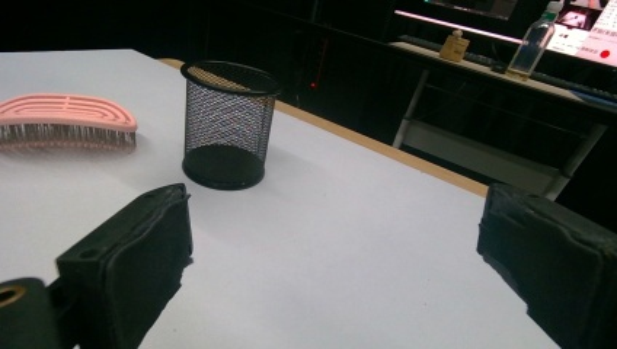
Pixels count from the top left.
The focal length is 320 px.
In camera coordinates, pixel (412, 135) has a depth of 5.7 feet.
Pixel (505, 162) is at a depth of 5.3 feet.
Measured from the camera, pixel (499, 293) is 0.9 feet away.
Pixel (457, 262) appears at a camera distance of 0.9 feet.
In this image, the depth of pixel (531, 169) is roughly 5.1 feet.
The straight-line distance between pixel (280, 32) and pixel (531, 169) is 4.7 feet.
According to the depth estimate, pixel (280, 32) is 5.3 feet from the camera.
